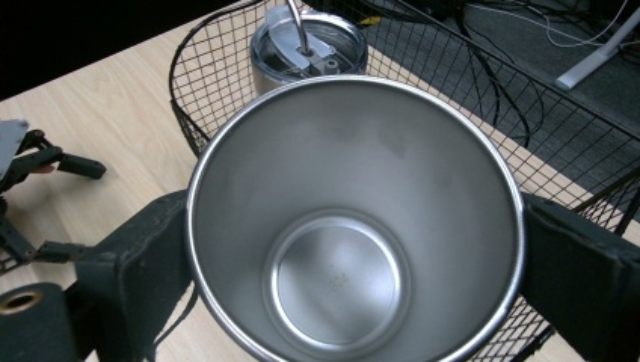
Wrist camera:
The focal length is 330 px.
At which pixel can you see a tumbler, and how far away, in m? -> <308, 46>, 0.239m
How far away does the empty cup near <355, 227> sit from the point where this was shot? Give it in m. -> ~0.127m.
